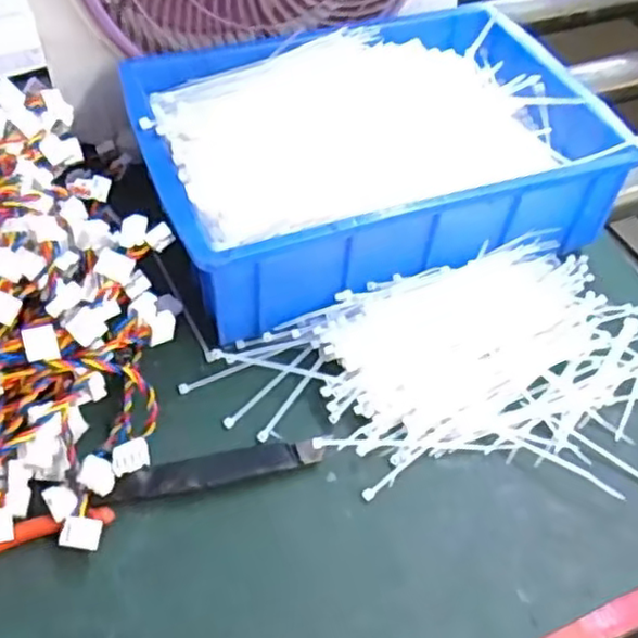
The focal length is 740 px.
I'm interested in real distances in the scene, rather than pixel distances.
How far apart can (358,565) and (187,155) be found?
24.9 cm

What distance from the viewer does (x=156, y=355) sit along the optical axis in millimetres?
449

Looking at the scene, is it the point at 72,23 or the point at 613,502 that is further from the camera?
the point at 72,23

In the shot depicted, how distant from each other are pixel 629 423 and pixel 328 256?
0.662 ft

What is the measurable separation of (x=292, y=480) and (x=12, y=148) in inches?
9.60

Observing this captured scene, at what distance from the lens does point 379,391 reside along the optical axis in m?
0.426

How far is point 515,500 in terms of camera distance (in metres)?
0.404

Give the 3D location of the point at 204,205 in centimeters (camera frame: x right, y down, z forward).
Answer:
(-6.4, -6.3, 41.4)

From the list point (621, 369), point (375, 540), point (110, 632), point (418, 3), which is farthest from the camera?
point (418, 3)

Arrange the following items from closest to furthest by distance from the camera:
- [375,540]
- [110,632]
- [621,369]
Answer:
[110,632]
[375,540]
[621,369]

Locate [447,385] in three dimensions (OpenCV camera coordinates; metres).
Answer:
(0.075, 0.039, 0.429)

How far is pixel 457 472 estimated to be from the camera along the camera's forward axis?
1.351ft

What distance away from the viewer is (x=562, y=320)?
471mm

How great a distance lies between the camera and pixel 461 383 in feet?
1.411

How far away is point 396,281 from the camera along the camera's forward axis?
46.0 centimetres

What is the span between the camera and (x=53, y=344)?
348 mm

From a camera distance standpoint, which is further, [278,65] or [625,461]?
[278,65]

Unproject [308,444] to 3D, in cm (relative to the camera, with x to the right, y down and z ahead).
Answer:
(-0.6, 6.9, 40.6)

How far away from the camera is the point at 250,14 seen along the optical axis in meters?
0.514

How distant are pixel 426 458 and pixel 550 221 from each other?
176mm

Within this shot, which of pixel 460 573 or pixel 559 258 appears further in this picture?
pixel 559 258

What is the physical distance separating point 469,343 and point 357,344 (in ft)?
0.218

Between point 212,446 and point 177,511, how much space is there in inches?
1.66
